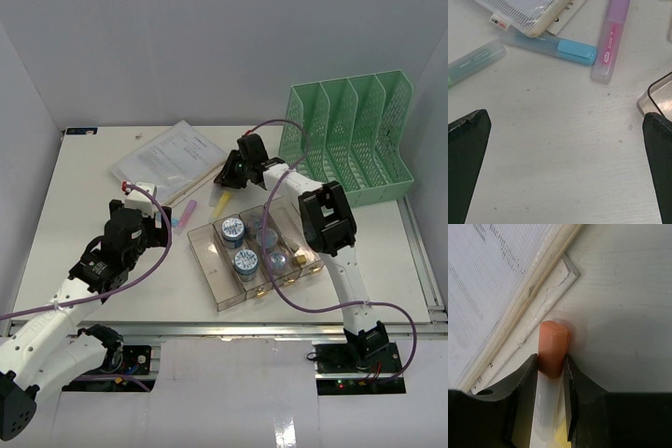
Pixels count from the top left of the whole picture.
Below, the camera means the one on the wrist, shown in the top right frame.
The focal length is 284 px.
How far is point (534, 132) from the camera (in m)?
0.324
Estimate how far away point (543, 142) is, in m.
0.321
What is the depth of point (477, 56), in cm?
34.3
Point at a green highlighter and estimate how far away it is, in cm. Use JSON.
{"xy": [459, 70], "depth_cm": 33.4}
